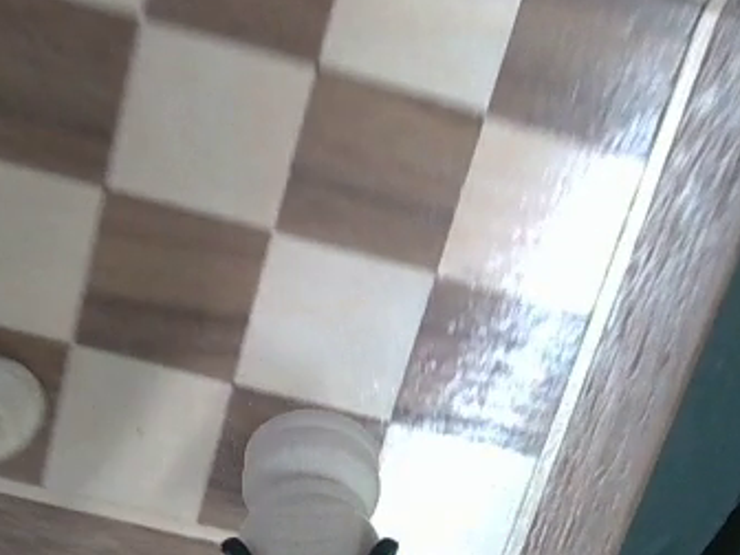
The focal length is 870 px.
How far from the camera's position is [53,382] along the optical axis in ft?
0.51

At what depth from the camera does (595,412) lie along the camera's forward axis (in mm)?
168

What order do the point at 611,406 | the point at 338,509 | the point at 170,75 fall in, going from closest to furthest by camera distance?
the point at 338,509 → the point at 170,75 → the point at 611,406

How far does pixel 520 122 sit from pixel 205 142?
5.5 centimetres

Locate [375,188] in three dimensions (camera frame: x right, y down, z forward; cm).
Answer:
(0.1, -1.6, 15.4)

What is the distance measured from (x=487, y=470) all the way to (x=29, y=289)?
9.3 centimetres

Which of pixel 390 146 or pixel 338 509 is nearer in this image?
pixel 338 509

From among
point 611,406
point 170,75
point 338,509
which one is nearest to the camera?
point 338,509

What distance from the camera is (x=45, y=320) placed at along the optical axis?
0.502 ft

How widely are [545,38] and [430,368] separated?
6.2 cm

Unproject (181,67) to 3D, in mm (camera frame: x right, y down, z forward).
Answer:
(-32, -36, 146)

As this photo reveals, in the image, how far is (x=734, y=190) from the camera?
16.1cm

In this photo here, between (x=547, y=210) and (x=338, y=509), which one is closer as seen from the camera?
(x=338, y=509)

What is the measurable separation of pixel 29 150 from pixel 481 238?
8.1 cm

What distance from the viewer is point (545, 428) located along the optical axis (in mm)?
168

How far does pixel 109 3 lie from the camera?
14.2cm

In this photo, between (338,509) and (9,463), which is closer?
(338,509)

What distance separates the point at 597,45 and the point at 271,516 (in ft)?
0.34

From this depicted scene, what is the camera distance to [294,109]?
0.491ft

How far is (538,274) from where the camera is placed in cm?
16.1

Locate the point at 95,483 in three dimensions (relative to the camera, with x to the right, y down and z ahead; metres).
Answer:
(-0.053, 0.040, 0.161)

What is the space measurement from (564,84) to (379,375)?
0.202 feet

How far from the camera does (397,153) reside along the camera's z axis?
0.15 m
